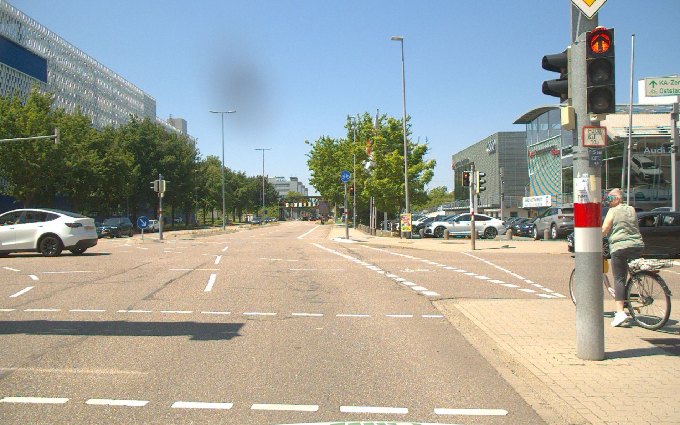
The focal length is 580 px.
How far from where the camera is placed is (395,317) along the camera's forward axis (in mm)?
8194

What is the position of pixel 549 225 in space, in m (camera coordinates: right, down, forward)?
(10.44, 0.63, 28.62)

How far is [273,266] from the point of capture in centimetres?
1576

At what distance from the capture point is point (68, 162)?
171 feet

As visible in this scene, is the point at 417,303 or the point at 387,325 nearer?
the point at 387,325

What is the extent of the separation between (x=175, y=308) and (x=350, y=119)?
5837 cm

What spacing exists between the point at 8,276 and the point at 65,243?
6127 millimetres

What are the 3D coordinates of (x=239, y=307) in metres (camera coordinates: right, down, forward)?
(-1.57, 1.42, 8.99)

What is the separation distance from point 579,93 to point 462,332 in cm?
306

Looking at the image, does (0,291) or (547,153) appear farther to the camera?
(547,153)

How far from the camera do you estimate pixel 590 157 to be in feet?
159

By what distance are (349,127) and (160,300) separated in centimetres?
5696

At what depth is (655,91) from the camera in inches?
305

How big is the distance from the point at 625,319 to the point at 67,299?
865 cm

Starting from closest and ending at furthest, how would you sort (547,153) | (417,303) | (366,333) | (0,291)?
(366,333)
(417,303)
(0,291)
(547,153)

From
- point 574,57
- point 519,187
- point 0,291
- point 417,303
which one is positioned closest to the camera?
point 574,57

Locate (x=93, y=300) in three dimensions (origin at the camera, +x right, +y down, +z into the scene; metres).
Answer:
(-4.10, 1.39, 9.61)

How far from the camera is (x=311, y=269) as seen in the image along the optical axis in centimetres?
1479

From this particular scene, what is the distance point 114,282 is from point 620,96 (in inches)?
404

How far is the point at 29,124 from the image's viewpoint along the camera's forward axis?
175ft

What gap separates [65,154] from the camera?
54.4 m

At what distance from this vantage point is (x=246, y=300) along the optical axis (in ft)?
31.7

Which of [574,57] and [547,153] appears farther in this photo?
[547,153]
